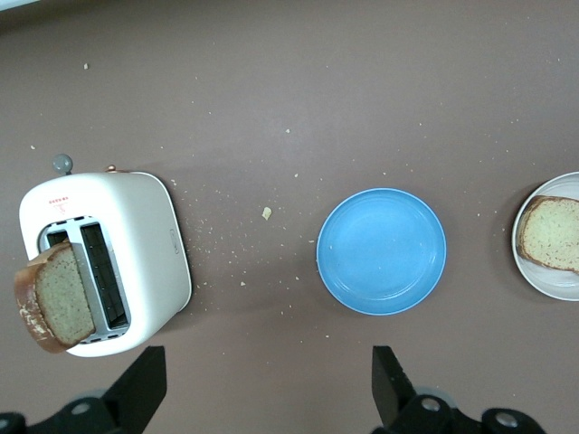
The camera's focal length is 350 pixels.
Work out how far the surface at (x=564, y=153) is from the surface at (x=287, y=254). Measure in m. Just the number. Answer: 0.457
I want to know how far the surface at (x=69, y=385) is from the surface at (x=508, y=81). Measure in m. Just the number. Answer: 0.869
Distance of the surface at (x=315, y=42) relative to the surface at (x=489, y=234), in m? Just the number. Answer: 0.404
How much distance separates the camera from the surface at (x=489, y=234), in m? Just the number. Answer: 0.551
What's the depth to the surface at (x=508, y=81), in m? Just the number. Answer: 0.526
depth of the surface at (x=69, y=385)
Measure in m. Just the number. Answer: 0.598
